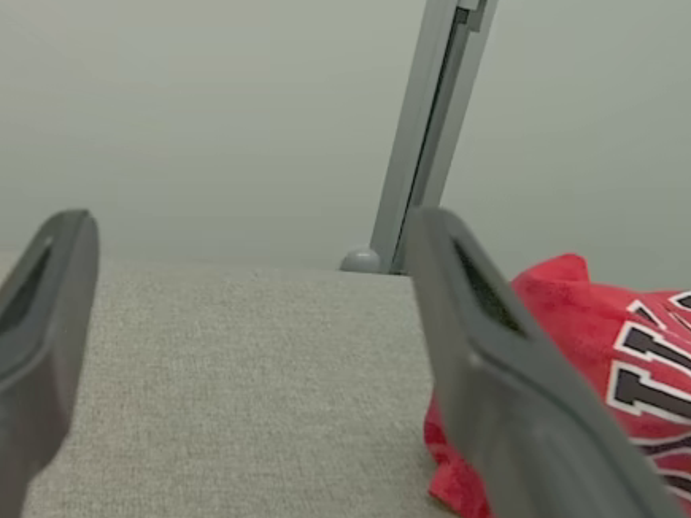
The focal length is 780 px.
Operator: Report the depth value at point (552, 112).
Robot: It's 763 mm away.
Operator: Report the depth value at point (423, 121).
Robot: It's 733 mm away.
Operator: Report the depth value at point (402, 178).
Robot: It's 758 mm away.
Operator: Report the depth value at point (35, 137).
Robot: It's 640 mm away.
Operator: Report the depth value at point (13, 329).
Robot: It's 81 mm away.
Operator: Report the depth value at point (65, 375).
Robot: It's 83 mm away.
